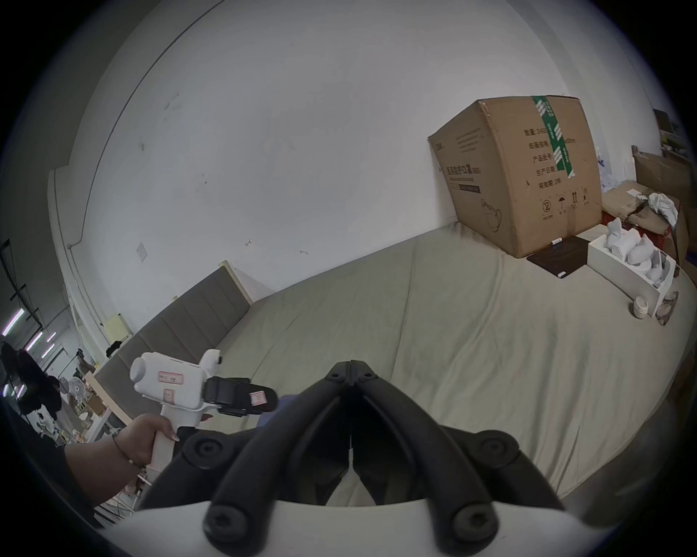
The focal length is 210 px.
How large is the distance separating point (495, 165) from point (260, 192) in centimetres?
117.8

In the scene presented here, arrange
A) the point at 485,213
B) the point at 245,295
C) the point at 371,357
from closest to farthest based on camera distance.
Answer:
the point at 371,357 < the point at 485,213 < the point at 245,295

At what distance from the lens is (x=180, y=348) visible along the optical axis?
0.795 meters

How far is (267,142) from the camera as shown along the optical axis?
0.956 m

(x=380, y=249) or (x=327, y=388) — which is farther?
(x=380, y=249)

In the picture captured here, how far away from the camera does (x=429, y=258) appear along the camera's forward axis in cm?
78.8

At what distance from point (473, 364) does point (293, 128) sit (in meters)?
1.265

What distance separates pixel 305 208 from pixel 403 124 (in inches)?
27.99

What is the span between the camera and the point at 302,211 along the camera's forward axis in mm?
1130

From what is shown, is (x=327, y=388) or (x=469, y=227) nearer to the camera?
(x=327, y=388)

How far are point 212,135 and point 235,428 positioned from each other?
1550 mm

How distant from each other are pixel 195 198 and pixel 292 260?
886 millimetres

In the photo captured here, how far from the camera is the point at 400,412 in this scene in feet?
0.211

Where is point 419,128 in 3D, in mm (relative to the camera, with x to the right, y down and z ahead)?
(363, -776, 838)

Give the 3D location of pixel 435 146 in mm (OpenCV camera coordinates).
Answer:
(438, -669, 842)

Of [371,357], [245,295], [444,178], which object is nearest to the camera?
[371,357]

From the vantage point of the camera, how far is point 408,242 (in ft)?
3.495

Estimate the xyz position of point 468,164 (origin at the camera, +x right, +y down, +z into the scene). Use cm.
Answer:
(44.8, -42.7, 60.7)

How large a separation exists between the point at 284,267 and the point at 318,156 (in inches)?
28.33

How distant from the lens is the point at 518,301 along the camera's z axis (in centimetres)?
38.0

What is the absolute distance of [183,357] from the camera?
0.789 m

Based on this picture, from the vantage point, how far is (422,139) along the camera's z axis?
34.04 inches

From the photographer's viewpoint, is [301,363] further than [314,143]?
No
